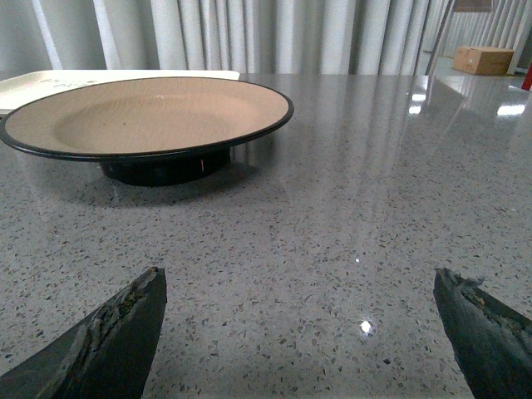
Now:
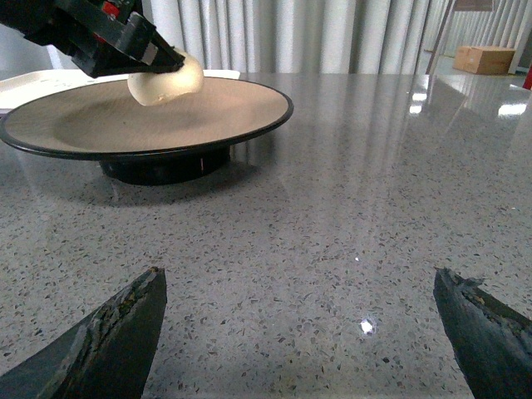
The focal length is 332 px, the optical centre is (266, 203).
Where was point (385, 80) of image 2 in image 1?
[384, 81]
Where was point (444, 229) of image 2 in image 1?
[444, 230]
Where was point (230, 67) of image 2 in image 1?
[230, 68]
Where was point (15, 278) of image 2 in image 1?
[16, 279]
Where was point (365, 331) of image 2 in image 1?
[366, 332]
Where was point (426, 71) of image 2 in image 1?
[426, 72]
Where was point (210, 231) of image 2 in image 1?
[211, 232]
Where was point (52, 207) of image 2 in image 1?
[53, 208]
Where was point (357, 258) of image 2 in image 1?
[357, 260]
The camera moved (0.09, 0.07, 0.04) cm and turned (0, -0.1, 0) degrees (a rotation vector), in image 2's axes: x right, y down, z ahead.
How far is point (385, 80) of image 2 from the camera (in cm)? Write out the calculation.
In image 1: (384, 81)
Lens distortion: small
Without the rotation = (384, 81) rotated by (0, 0.1, 0) degrees = (385, 81)
Disparity in y = 81 − 80 = 1 px, too small to triangulate
Estimated depth ≈ 66.3 cm
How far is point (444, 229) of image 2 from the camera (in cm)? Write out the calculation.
In image 1: (444, 230)
Lens distortion: small
Without the rotation = (444, 230) rotated by (0, 0.1, 0) degrees = (445, 230)
Disparity in x = 445 − 444 = 1 px, too small to triangulate
Estimated depth ≈ 21.0 cm
